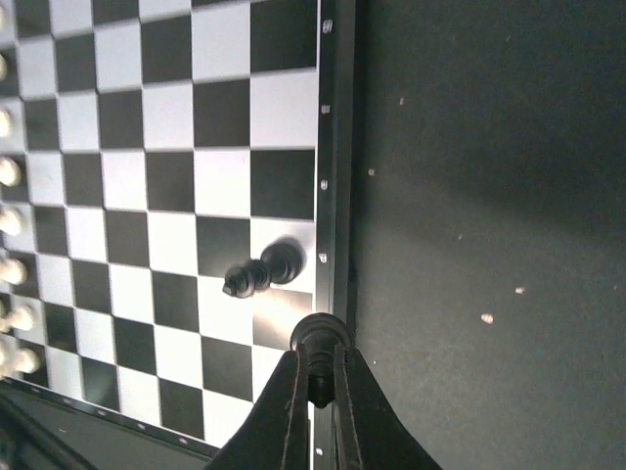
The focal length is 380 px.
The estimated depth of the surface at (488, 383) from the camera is 16.4 cm.
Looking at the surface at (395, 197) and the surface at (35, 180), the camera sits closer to the surface at (395, 197).
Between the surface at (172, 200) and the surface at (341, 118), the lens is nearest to the surface at (341, 118).
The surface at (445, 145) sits 15.7 cm from the camera.
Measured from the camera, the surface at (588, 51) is 13.5 cm away.
